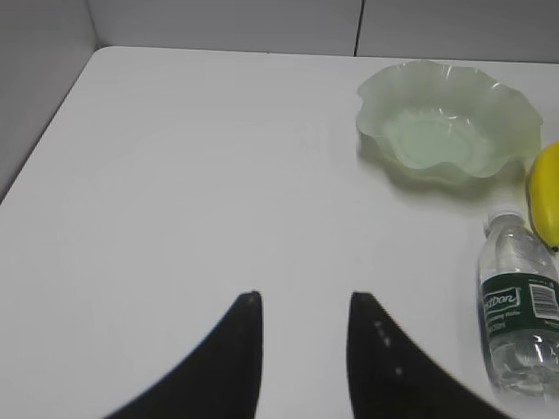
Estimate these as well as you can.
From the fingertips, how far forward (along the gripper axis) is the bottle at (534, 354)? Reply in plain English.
The axial distance from the jaws to the bottle at (534, 354) is 16.5 centimetres.
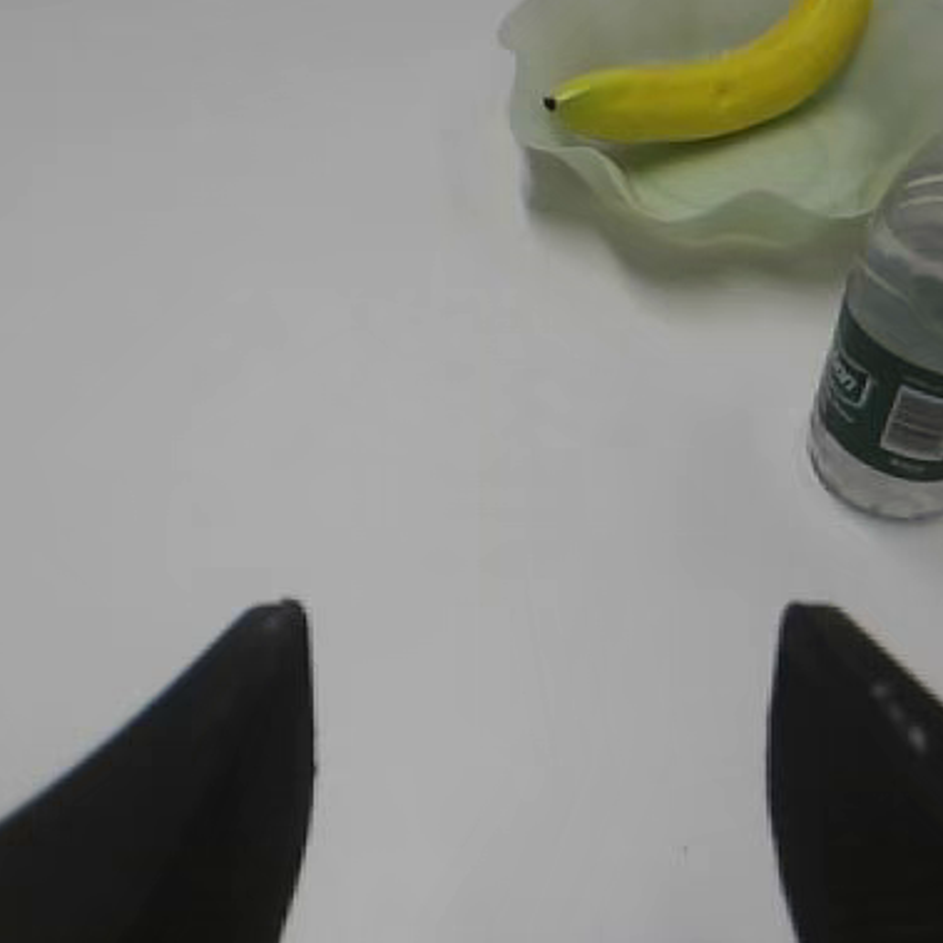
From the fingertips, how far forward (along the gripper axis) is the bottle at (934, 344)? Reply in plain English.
The axial distance from the jaws to the bottle at (934, 344) is 24.0 centimetres.
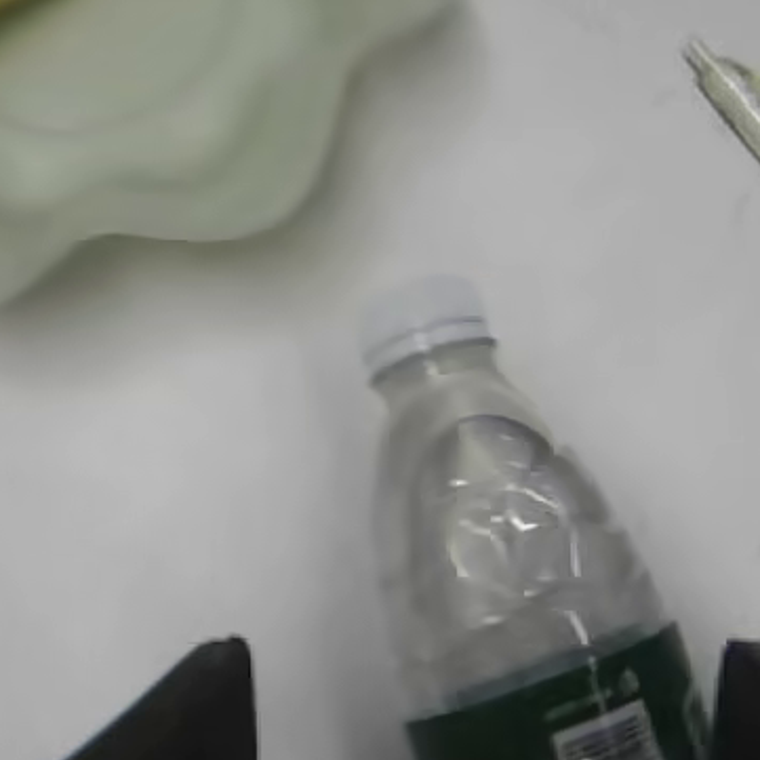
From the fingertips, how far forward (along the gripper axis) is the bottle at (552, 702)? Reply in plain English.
The axial distance from the jaws to the bottle at (552, 702) is 7.9 centimetres.
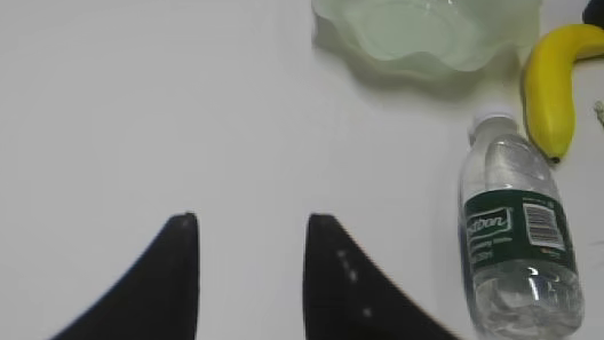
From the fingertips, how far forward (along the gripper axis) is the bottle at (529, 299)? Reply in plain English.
The axial distance from the jaws to the bottle at (529, 299) is 16.4 centimetres.
